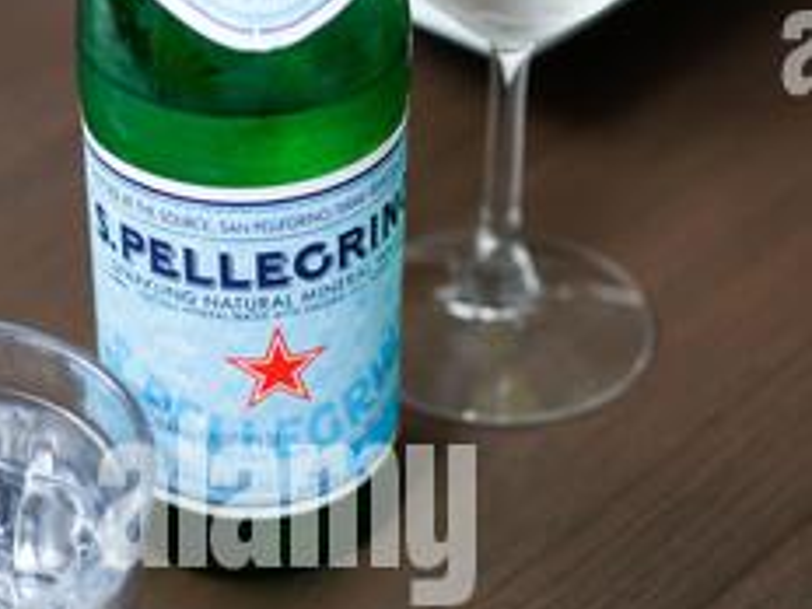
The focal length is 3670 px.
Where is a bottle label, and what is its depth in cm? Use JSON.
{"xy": [257, 327], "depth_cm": 77.5}
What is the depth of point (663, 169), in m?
0.94
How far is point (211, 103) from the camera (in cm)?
77.6
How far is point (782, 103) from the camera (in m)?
0.96
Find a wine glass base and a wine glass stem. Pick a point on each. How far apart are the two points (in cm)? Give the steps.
Wine glass base: pixel (523, 337), depth ≈ 90.4 cm
Wine glass stem: pixel (502, 201), depth ≈ 89.9 cm
Gap across the image ≈ 3.4 cm
Depth gap = 90.4 − 89.9 = 0.5 cm
Total distance = √(gap across the image² + depth gap²) = √(3.4² + 0.5²) = 3.4 cm
